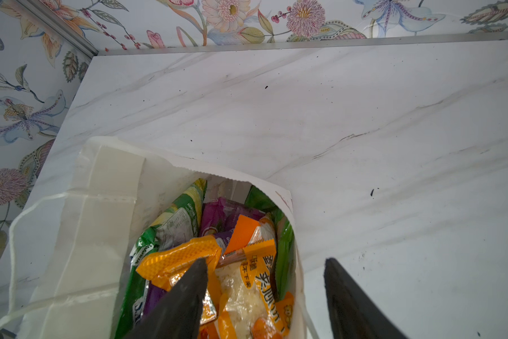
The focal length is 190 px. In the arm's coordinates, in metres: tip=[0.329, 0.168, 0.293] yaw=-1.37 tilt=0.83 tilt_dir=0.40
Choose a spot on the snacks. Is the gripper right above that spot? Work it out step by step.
Snacks: at (246, 282)
Where the gripper would land: (292, 242)
Offset right in the picture: about -0.029 m
Offset up in the picture: about -0.021 m
Picture right, in the arm's axes = (cos(yaw), sin(yaw)) = (cos(-1.37), sin(-1.37)) = (0.199, -0.980)
Picture up, in the arm's axes = (-sin(yaw), cos(yaw)) = (0.980, 0.199)
Move = offset right * picture right + offset up * picture up = -0.029 * (0.199, -0.980) + (-0.021) * (0.980, 0.199) = (-0.026, 0.024) m
New position = tip + move = (0.329, 0.168) + (-0.026, 0.024) = (0.303, 0.192) m
Distance to move = sqrt((-0.026)^2 + 0.024^2) = 0.035 m
Lined up (within 0.02 m)? 0.035 >= 0.02, so no
